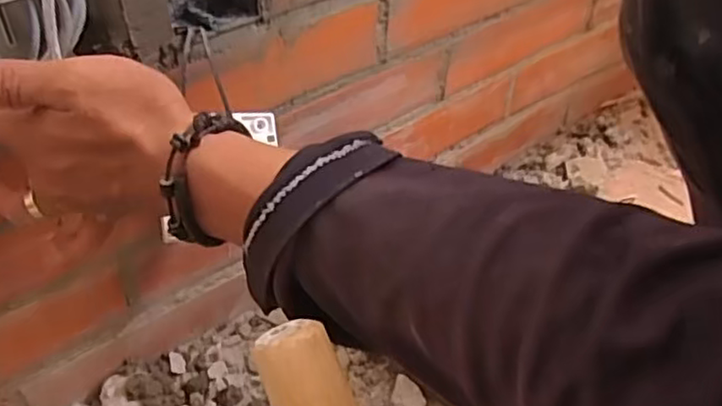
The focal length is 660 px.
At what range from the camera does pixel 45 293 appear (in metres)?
0.465

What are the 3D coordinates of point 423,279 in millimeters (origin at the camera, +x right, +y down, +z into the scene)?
(22, 29, 240)

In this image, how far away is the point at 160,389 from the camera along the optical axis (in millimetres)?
522

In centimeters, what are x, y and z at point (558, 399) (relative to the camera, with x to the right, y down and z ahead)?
(6.3, 6.4, 21.0)

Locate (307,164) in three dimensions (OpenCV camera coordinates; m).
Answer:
(-0.023, -0.015, 0.269)

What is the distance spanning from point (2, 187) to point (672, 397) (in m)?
0.344

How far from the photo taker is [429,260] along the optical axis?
0.783ft

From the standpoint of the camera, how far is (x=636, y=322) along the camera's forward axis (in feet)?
0.664

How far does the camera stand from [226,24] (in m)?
0.476

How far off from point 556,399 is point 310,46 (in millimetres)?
384

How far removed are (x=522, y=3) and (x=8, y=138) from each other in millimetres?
540

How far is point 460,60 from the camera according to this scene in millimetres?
684

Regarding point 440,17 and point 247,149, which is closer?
point 247,149

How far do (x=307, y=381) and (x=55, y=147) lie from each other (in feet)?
0.562

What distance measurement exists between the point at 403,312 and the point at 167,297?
1.157ft

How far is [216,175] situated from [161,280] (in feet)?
0.932

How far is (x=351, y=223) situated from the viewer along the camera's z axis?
0.855 feet

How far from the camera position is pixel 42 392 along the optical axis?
50.0 cm

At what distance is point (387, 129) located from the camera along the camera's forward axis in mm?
667
